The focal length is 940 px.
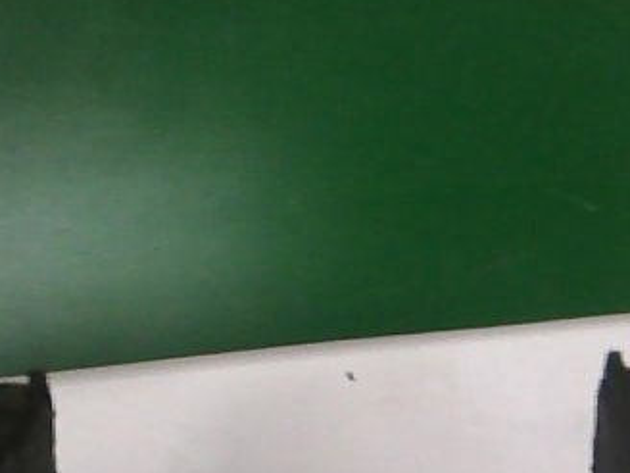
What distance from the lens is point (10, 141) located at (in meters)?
0.238

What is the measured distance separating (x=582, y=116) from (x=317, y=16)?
0.083 metres

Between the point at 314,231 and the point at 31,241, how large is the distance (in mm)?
72

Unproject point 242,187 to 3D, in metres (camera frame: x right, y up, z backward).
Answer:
(-0.019, 0.013, -0.249)

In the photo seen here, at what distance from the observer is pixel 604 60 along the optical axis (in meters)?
0.277

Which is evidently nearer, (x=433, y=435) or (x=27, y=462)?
(x=27, y=462)

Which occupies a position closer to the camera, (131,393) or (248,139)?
(248,139)

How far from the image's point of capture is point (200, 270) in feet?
0.802

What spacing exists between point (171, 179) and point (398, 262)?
0.213 ft

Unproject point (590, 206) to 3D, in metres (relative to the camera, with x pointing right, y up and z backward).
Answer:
(0.079, 0.009, -0.271)

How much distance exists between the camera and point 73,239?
23.9cm

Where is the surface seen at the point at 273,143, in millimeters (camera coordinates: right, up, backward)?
(-11, 25, -253)

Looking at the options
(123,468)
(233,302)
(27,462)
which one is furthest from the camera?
(123,468)

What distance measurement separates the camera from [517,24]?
0.273 meters

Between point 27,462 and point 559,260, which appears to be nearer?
point 27,462

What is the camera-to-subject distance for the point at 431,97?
264mm

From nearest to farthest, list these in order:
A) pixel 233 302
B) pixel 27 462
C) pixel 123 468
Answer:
pixel 27 462
pixel 233 302
pixel 123 468

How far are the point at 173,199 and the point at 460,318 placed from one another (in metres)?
0.084

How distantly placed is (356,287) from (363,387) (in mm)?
69

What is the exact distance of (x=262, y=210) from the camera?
0.250 metres

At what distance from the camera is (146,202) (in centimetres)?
24.4

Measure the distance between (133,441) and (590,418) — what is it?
0.507ft

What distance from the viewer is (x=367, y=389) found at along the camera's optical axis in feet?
1.020
